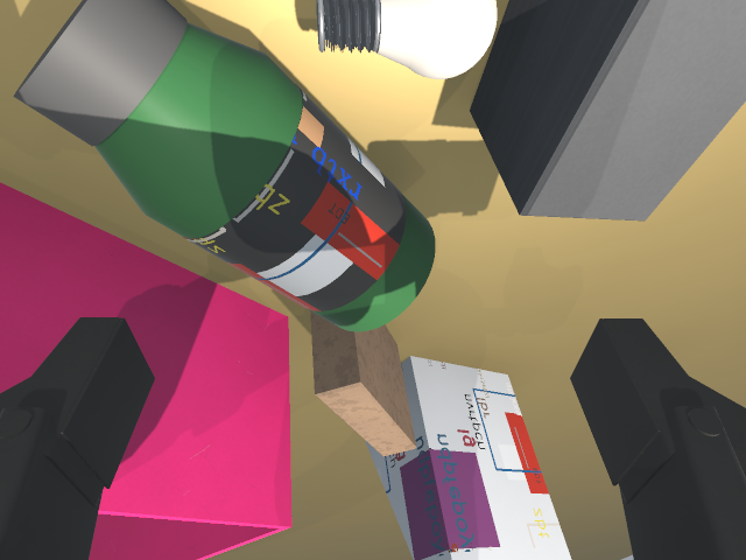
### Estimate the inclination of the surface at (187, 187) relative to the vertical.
66 degrees

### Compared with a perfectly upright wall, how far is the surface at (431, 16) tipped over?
55 degrees

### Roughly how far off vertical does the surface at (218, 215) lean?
90 degrees

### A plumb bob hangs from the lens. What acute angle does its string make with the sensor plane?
39 degrees

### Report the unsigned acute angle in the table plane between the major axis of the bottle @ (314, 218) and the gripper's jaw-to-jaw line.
52 degrees

